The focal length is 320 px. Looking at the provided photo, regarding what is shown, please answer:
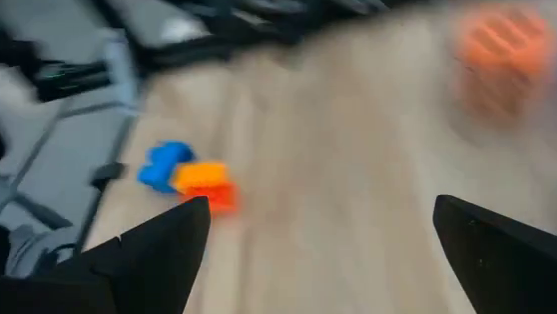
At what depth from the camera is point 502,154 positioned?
33.0cm

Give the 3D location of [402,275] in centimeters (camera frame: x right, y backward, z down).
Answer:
(11.4, -29.4, 10.9)

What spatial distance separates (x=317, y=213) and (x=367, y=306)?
0.11m

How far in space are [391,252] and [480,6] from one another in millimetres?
409

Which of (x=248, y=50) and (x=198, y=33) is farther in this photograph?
(x=198, y=33)

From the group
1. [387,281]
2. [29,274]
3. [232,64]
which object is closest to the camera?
[387,281]

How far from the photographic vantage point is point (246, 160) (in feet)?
1.43

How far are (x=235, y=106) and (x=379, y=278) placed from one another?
0.33m

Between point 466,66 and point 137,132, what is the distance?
48.4 cm

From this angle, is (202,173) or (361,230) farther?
(202,173)

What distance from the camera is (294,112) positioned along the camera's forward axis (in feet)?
1.51

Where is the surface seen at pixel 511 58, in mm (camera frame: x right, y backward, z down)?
(225, -302, -95)

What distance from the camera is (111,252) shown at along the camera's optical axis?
68 millimetres

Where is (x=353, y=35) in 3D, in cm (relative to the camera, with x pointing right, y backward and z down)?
(12.4, -52.4, -19.9)

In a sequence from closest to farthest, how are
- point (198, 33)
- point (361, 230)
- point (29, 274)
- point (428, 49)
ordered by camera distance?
point (361, 230)
point (29, 274)
point (428, 49)
point (198, 33)

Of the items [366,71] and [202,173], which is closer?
[202,173]

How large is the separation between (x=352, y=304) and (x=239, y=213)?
16.4 centimetres

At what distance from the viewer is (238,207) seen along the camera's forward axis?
1.293 feet

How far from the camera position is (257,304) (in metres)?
0.32

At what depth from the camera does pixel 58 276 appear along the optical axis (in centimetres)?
5.9

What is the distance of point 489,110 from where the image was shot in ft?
1.18

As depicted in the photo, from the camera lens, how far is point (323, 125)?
1.407 feet

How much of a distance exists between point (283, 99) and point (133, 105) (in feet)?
0.92
